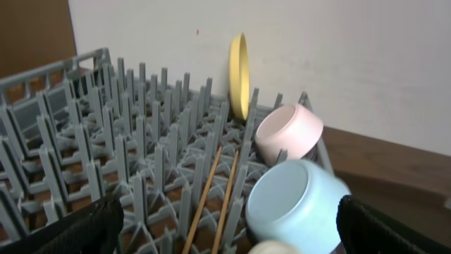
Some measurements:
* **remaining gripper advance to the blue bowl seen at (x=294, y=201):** 0.10 m
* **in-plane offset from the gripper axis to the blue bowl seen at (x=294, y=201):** Right by 0.07 m, then down by 0.09 m
